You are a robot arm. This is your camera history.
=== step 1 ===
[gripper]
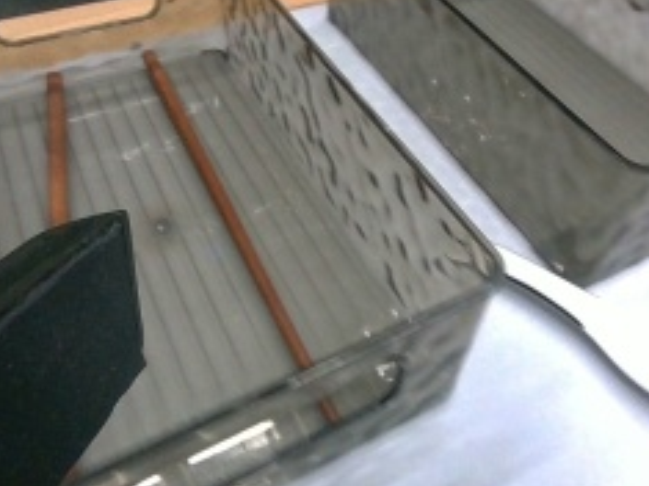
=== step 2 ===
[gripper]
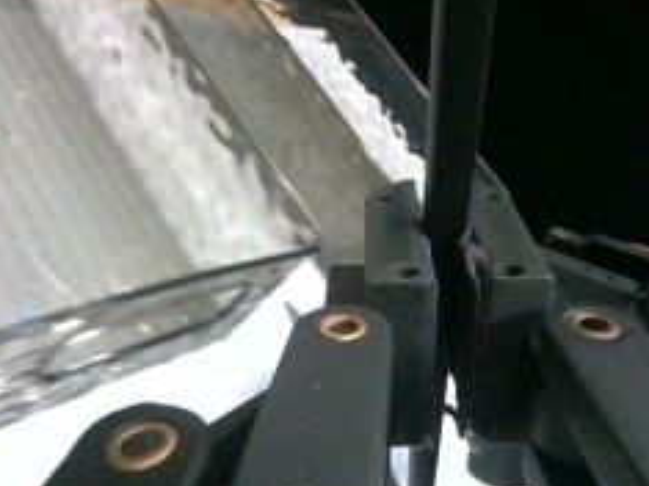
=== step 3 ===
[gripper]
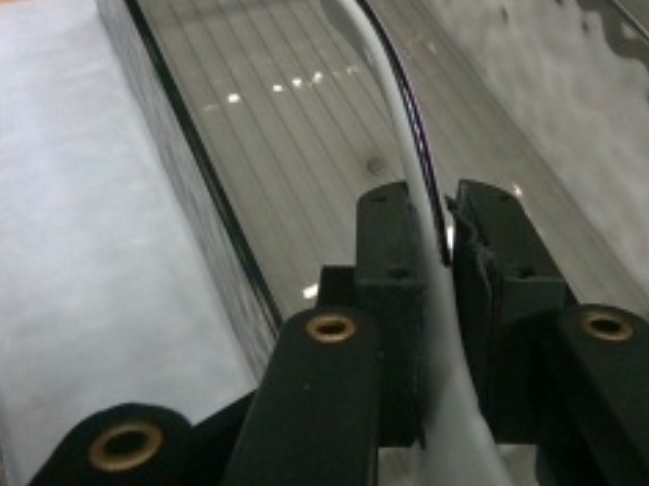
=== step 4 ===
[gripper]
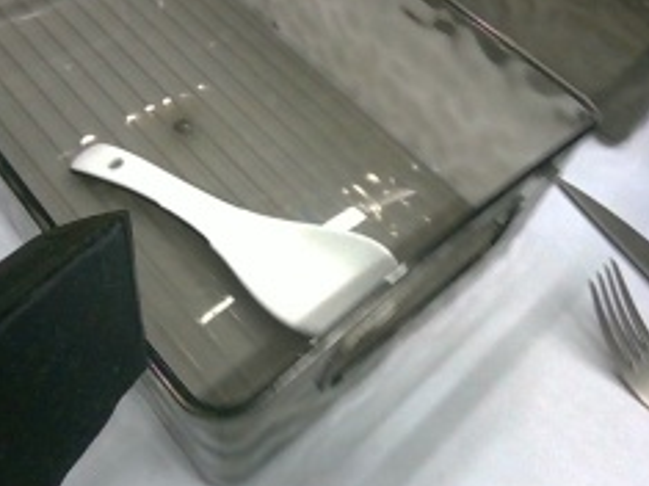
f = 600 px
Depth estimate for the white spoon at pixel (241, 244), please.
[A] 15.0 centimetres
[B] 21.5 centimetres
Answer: B
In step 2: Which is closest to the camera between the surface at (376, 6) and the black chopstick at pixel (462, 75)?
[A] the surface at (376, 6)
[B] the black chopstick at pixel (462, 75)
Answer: B
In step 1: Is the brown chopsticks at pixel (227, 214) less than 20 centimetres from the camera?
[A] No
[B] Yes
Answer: A
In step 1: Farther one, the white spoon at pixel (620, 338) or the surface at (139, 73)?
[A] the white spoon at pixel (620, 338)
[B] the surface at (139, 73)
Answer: B
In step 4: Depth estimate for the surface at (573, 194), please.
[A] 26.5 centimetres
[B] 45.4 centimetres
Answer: A
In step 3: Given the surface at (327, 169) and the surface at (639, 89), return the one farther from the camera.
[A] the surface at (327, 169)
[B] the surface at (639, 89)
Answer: A
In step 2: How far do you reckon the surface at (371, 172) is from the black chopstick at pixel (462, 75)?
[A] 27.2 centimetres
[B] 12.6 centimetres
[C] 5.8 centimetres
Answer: A
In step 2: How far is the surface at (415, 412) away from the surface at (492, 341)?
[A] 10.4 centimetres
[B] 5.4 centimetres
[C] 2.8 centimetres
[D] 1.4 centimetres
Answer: D
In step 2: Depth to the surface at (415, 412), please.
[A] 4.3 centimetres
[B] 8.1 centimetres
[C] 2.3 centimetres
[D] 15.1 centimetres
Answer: B
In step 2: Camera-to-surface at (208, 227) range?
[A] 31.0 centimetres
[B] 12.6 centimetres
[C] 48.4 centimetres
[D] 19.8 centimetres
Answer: A
